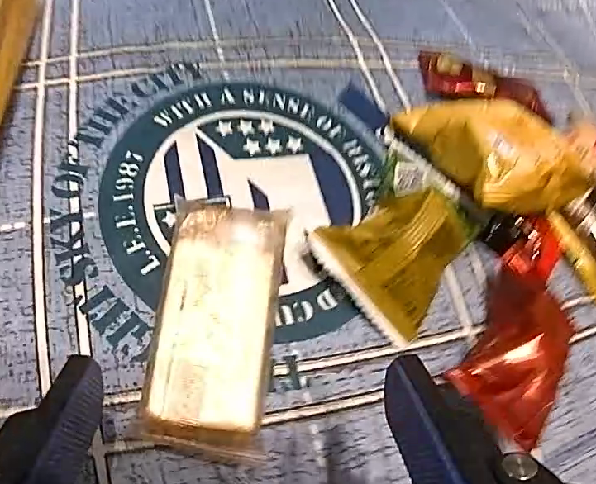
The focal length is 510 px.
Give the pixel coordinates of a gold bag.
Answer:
[491,157]

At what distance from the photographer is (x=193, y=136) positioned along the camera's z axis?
0.663 feet

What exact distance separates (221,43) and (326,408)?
0.564 ft

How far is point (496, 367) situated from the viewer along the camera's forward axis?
0.152 meters

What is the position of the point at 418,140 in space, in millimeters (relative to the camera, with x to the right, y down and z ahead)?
(54, -45, 220)

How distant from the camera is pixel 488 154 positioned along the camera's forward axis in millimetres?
182

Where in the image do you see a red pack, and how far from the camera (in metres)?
[520,361], 0.152 metres

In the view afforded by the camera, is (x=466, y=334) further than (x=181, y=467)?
Yes

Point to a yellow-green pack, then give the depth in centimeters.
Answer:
[400,256], 17.3 centimeters

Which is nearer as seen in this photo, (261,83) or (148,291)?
(148,291)

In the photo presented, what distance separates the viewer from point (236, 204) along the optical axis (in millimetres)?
192

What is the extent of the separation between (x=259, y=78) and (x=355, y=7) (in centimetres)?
9.1

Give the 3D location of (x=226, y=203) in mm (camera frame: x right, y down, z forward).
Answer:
(-27, -15, 191)

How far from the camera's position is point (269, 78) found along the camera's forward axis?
226 mm

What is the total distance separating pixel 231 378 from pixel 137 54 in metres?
0.154

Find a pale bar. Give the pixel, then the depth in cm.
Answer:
(216, 324), 15.9 cm

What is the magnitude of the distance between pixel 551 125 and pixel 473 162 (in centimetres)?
11.4

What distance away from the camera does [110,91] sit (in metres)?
0.203

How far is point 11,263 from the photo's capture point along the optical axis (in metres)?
0.160

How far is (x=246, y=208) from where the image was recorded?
19.2cm
